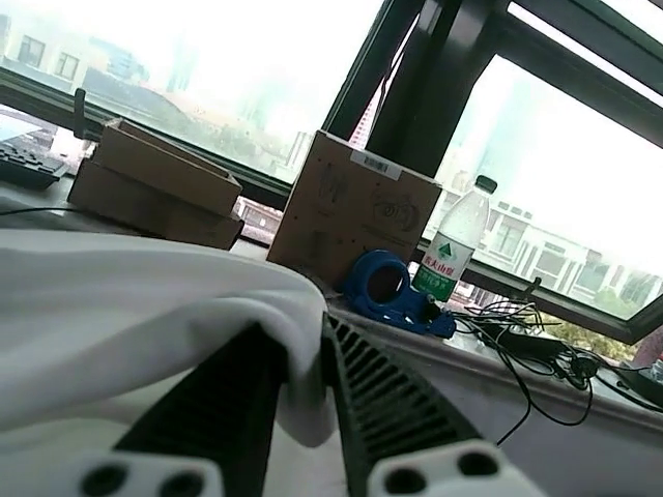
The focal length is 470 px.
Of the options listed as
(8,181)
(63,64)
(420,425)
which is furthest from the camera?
(63,64)

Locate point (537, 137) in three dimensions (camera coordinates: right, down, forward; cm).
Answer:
(35.3, -20.4, 85.5)

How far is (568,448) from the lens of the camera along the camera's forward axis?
2.290 feet

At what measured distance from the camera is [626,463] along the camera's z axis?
726mm

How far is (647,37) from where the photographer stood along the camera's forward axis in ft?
2.36

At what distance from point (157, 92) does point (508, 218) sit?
2.168 ft

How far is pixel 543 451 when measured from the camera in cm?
69.2

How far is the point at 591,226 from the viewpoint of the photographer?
94.3 centimetres

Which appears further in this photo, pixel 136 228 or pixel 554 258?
pixel 554 258

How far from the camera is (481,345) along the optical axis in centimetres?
65.7

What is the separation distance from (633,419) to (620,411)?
0.03 m

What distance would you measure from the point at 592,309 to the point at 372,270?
67.4 centimetres

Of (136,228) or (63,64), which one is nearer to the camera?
(136,228)

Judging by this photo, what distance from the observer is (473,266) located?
0.87 meters

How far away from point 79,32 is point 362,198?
1.644ft

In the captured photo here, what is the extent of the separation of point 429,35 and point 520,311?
0.44m

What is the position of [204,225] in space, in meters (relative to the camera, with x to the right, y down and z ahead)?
(-0.155, -0.027, 0.523)

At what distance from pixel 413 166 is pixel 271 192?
229mm

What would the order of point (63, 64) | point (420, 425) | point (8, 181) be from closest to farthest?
point (420, 425)
point (8, 181)
point (63, 64)

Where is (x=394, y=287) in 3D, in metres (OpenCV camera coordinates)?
(0.066, 0.050, 0.603)

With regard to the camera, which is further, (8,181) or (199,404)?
(8,181)

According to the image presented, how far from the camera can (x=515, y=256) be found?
0.94m

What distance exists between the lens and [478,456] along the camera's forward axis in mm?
80
